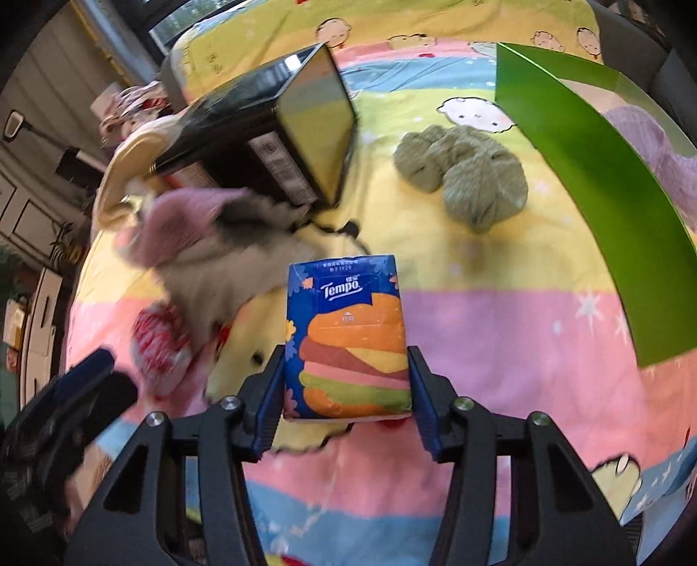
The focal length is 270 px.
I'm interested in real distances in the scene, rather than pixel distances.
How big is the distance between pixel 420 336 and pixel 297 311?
6.4cm

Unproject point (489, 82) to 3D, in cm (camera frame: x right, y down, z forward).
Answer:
(16.5, -24.0, 21.5)

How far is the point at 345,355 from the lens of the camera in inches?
3.92

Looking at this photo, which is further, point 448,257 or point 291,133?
point 448,257

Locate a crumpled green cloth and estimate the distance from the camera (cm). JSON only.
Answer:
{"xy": [465, 179], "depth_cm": 12.8}

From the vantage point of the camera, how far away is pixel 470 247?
14.6 centimetres

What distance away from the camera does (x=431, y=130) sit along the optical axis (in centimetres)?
16.3

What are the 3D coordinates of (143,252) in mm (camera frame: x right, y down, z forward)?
(-150, -24, 152)

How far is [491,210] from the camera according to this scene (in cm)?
13.2

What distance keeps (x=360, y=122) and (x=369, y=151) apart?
0.048 m

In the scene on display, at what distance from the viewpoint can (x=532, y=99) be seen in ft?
0.437

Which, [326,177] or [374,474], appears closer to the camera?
[374,474]

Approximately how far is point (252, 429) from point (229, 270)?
0.123 metres

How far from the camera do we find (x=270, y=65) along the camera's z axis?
0.478 ft

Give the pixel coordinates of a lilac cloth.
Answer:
(653,139)

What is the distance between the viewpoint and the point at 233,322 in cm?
16.3

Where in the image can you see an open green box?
[601, 183]

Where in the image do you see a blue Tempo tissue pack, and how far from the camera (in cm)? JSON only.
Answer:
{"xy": [349, 340], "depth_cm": 10.3}

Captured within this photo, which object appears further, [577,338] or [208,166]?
[208,166]

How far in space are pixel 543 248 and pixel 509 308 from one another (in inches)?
1.92

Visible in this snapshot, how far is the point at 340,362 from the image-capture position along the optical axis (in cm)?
9.9
